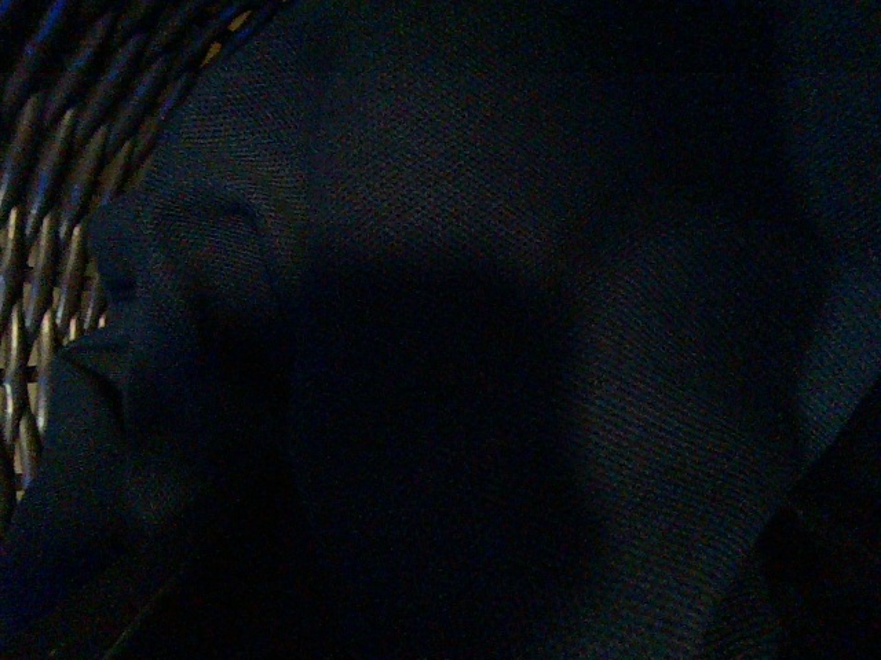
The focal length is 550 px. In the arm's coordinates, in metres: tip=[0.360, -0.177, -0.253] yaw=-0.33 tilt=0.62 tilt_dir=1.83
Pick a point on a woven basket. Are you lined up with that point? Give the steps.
Woven basket: pixel (97, 72)
Spot straight below the gripper: (484, 458)
Error right in the picture: about -0.109 m
Error up in the picture: about 0.090 m
Picture right, in the arm's axes = (cos(yaw), sin(yaw)) = (cos(-0.33), sin(-0.33)) = (0.946, -0.324)
Picture up, in the arm's axes = (-sin(yaw), cos(yaw)) = (0.324, 0.946)
Move = error right * picture right + error up * picture up = -0.109 * (0.946, -0.324) + 0.090 * (0.324, 0.946) = (-0.074, 0.120) m
Target = tip + move = (0.360, -0.177) + (-0.074, 0.120) = (0.286, -0.057) m
Length of the move = sqrt((-0.074)^2 + 0.120^2) = 0.141 m
Lined up (within 0.02 m)? 0.141 >= 0.02, so no
